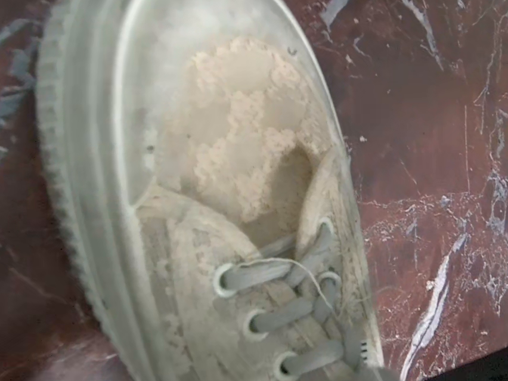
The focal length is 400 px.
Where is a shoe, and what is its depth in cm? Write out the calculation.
Location: (195, 158)
Endpoints: (81, 280), (358, 217)
Size in pixels = √((358 - 81)² + (280 - 217)²) = 284 px
True size ≈ 9.1 cm
Distance from the camera = focal length × true size / size in pixels = 400 × 9.1 / 284 = 12.8 cm
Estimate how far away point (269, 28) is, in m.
0.12
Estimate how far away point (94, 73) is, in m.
0.09
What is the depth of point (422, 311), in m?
0.25
